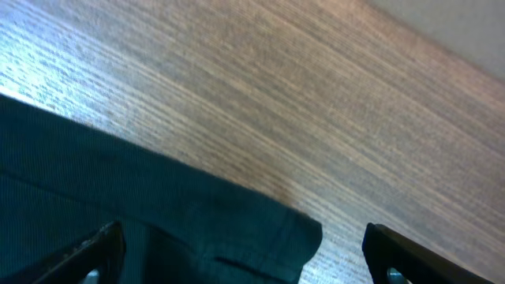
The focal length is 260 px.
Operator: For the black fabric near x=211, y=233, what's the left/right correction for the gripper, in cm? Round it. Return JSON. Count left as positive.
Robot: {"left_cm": 2}
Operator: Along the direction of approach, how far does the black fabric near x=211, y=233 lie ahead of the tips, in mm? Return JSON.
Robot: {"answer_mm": 20}
